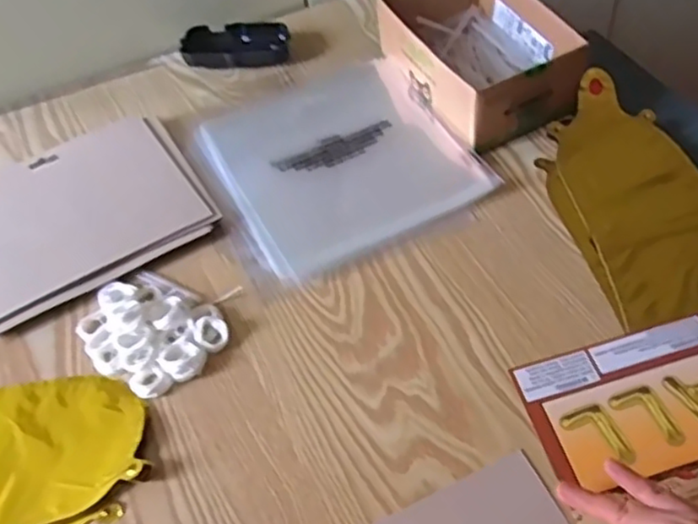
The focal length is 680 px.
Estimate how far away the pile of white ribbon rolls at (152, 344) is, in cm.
51.5
